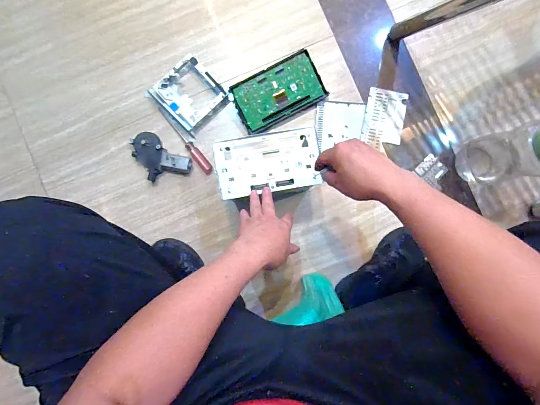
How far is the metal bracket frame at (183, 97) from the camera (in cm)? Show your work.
Edges: (167, 73), (210, 119)
Physical size parallel to the image plane ≈ 15.5 cm
Size in pixels = √((210 - 167)² + (119 - 73)²) = 63 px
Focal length ≈ 300 px
Distance from the camera = focal length × physical size / size in pixels = 300 × 15.5 / 63 = 73.8 cm
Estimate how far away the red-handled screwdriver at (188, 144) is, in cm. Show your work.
Edges: (158, 107), (211, 173)
Physical size parallel to the image plane ≈ 20.7 cm
Size in pixels = √((211 - 158)² + (173 - 107)²) = 85 px
Distance from the camera = focal length × physical size / size in pixels = 300 × 20.7 / 85 = 73.1 cm
